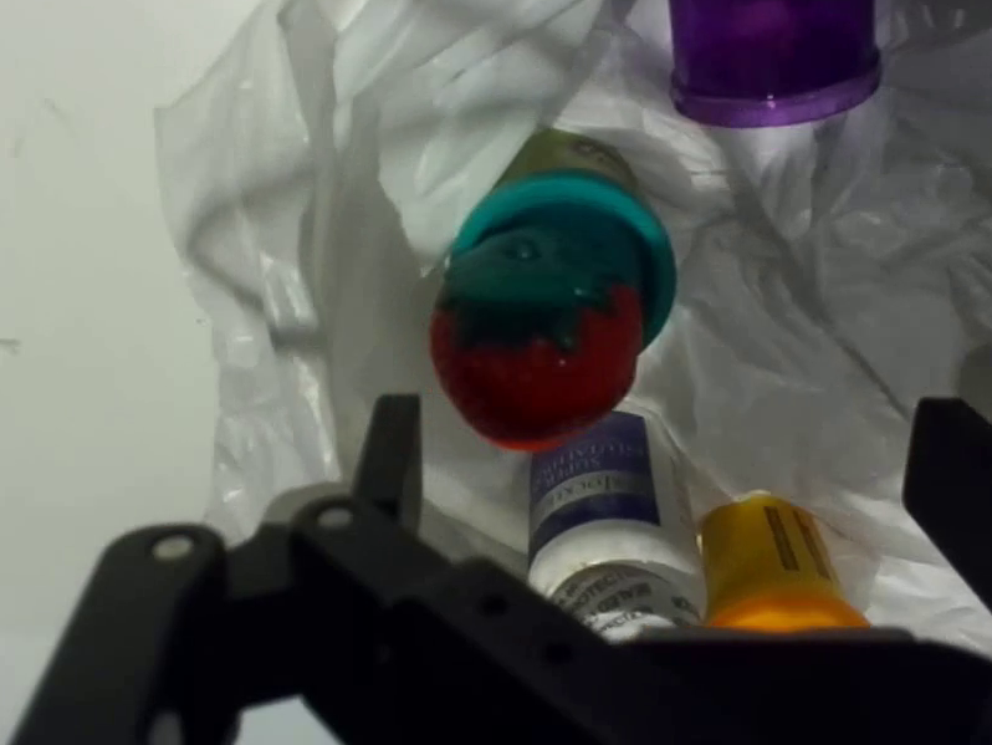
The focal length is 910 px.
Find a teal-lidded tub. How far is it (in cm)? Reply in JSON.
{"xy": [653, 249], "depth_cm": 19.5}
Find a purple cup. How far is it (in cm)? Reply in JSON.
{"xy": [772, 10], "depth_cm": 18.7}
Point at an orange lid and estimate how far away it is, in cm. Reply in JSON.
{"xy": [772, 554], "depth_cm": 26.4}
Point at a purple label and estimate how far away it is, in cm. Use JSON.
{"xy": [603, 498], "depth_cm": 23.7}
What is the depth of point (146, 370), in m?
0.289
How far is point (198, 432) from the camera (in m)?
0.299
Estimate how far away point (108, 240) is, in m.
0.268
